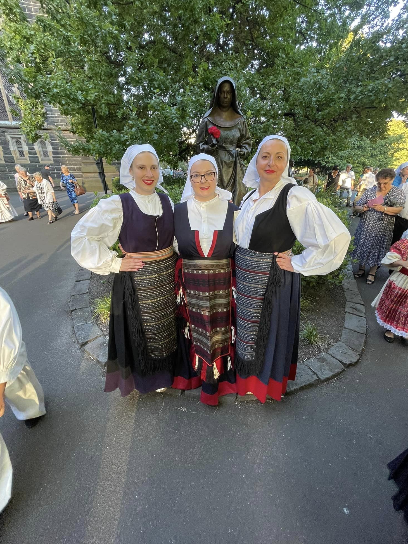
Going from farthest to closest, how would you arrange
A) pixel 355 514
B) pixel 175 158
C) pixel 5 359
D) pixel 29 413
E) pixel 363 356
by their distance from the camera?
1. pixel 175 158
2. pixel 363 356
3. pixel 29 413
4. pixel 355 514
5. pixel 5 359

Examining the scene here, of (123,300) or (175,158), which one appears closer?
(123,300)

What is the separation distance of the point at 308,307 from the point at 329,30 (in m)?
8.51

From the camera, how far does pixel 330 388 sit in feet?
8.78

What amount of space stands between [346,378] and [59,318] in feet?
12.8

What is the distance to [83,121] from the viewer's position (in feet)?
23.1

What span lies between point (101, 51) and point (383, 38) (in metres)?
6.04

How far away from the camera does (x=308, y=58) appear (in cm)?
691

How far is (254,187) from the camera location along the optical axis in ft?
7.03

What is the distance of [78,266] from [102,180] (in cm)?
345

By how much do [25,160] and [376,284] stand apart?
18.5 m

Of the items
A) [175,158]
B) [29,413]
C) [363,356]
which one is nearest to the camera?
[29,413]

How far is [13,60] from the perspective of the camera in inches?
226

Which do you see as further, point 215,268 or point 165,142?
point 165,142

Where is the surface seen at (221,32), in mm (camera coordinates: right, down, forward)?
(433, -5894, 6294)

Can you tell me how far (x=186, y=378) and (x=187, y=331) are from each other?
1.67ft

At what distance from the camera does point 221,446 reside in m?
2.13

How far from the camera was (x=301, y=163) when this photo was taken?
55.8 feet

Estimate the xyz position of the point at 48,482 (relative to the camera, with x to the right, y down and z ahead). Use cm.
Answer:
(-112, 151, 190)

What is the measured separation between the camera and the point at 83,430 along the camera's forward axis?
226 cm

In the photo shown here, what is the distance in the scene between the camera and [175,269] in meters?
2.24

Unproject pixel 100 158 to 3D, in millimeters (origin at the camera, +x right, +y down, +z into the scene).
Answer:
(-2902, -3180, 7260)

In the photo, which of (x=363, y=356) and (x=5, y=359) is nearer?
(x=5, y=359)
